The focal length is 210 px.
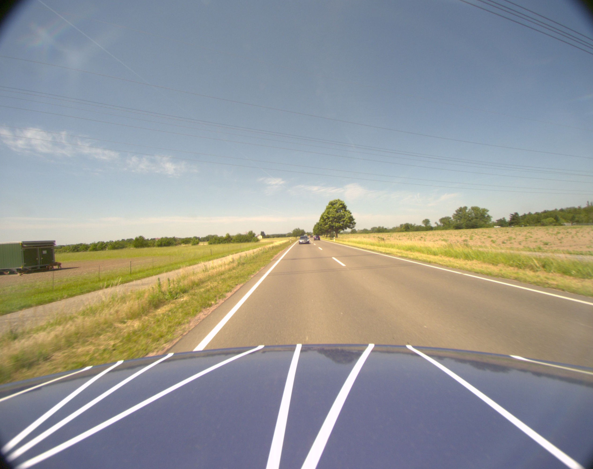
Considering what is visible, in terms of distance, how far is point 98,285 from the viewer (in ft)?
44.3

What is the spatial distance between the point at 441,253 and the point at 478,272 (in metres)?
4.77

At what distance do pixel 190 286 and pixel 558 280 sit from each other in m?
11.8

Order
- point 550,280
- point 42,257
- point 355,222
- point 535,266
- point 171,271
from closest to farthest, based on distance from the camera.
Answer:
point 550,280 → point 535,266 → point 171,271 → point 42,257 → point 355,222

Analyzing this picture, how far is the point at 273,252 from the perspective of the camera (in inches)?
877

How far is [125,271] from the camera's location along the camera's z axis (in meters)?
20.1

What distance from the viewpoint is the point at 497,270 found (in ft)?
27.6

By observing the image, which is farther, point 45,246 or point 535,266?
point 45,246

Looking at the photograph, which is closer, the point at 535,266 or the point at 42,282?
the point at 535,266

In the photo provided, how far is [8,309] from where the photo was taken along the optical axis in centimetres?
892

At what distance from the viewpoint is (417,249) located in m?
15.1

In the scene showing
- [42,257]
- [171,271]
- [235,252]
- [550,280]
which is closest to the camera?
[550,280]

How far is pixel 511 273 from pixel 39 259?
1556 inches

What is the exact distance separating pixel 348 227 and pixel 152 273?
162ft

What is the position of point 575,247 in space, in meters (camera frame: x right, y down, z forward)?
(23.96, 1.12, 18.00)

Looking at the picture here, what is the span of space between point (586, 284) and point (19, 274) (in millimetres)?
41757

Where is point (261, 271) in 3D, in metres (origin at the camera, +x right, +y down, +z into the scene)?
(-1.69, 1.78, 10.26)

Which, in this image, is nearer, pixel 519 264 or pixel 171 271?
pixel 519 264

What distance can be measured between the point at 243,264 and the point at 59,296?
354 inches

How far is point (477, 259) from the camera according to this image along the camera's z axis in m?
10.1

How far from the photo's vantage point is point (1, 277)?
2167 cm

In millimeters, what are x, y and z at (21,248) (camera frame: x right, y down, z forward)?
(-28552, 1438, 22698)

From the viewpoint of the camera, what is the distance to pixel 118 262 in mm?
31781
